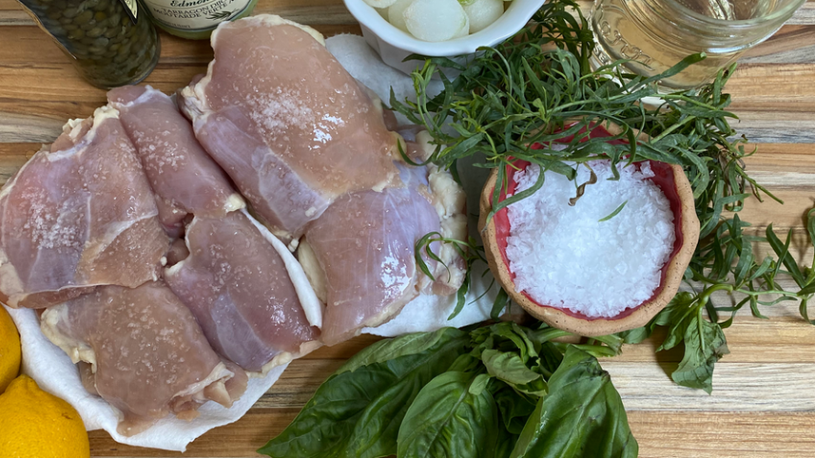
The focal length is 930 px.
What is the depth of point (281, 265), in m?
0.450
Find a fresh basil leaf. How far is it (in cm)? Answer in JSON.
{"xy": [367, 400], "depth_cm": 45.8}
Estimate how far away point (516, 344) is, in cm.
43.9
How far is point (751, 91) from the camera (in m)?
0.500
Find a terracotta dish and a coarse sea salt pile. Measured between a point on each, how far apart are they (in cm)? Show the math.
Terracotta dish: pixel (572, 318), depth: about 41.6 cm
Coarse sea salt pile: pixel (590, 241), depth: about 43.4 cm
Difference across the image: about 3.6 cm
Depth difference = 43.4 - 41.6 = 1.8 cm
Total distance = sqrt(difference across the image^2 + depth difference^2) = sqrt(3.6^2 + 1.8^2) = 4.0 cm
